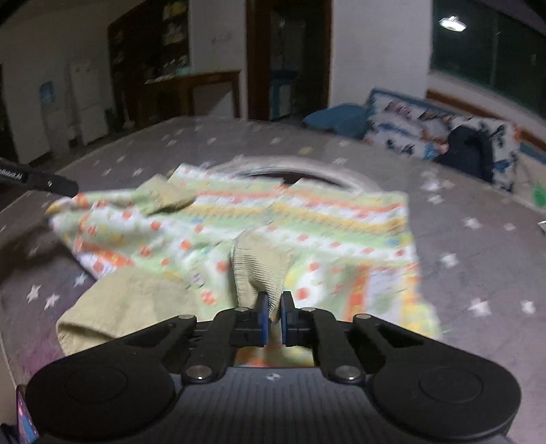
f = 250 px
Question: Can you tell me whether the point at <287, 201> or the point at <219, 290> is closer to the camera?
Answer: The point at <219, 290>.

Question: What's the camera depth reading for the point at <118, 58>, in centimeters?
Answer: 288.0 cm.

Question: Say how far the point at <469, 166> is from the point at <275, 297>. [centimeters]
Answer: 144.8 cm.

Question: Distance of the point at <219, 290> relative to the point at <118, 58>, in centimeters?
Answer: 481.5 cm.

